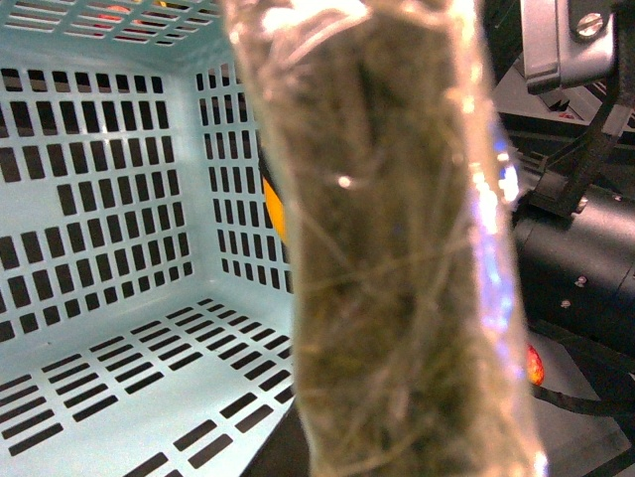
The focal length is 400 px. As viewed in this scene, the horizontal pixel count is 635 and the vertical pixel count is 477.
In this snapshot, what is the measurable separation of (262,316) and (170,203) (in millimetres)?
131

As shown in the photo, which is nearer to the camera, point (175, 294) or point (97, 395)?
point (97, 395)

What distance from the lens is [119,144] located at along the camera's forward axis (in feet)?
1.032

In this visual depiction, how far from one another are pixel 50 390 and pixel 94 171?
15.9 cm

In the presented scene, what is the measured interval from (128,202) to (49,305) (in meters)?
0.098

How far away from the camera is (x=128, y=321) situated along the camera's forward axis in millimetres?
329

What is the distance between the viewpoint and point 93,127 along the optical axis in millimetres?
299

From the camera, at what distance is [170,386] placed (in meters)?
0.266

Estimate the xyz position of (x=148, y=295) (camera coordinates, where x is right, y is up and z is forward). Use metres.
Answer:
(-0.147, -0.045, 0.344)

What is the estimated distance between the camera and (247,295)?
1.168 feet

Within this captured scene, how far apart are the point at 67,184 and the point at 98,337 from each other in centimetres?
12.1

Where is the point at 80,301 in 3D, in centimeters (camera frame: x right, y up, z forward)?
(-18.5, -4.5, 30.8)

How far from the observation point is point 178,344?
12.10 inches

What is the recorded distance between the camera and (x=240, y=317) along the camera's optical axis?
1.122 feet

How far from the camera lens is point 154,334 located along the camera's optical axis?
1.042ft

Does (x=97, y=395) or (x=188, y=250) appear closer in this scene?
(x=97, y=395)

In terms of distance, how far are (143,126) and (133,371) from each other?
19.2cm

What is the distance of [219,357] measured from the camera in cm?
29.3

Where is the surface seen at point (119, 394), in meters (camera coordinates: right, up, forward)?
(-0.130, -0.098, 0.258)

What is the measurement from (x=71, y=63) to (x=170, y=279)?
18.4 centimetres
